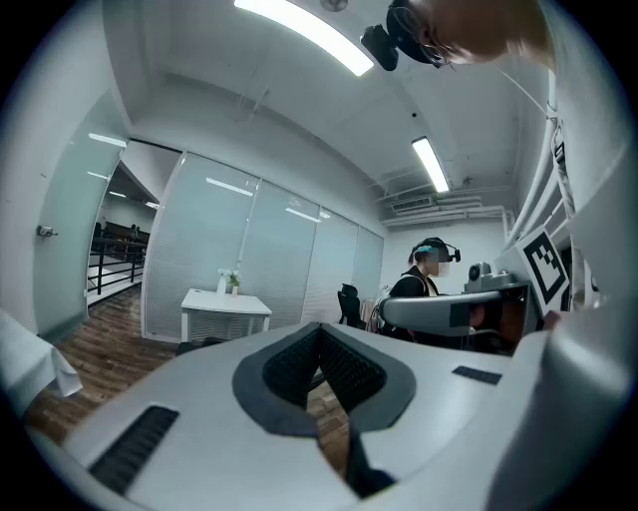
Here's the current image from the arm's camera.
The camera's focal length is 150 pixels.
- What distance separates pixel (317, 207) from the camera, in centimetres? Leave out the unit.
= 241.2
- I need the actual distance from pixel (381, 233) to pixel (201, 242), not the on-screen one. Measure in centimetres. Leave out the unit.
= 361.3
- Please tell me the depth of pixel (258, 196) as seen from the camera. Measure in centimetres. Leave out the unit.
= 183.1
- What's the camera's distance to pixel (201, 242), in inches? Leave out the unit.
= 56.3
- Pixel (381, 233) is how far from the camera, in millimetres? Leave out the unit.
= 3598
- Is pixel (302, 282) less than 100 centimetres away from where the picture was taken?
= No
